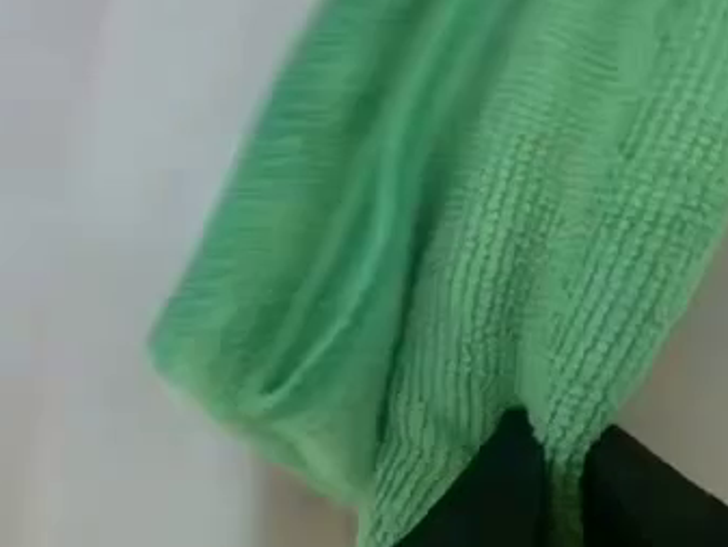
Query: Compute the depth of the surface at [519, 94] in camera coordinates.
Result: 10.4 cm.
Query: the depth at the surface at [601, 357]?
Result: 9.3 cm.
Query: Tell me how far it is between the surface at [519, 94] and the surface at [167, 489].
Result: 9.2 cm.
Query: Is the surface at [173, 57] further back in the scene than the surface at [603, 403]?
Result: Yes.
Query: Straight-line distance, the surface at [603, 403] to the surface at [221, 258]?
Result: 6.4 cm.
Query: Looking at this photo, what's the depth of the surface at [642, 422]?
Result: 11.1 cm.
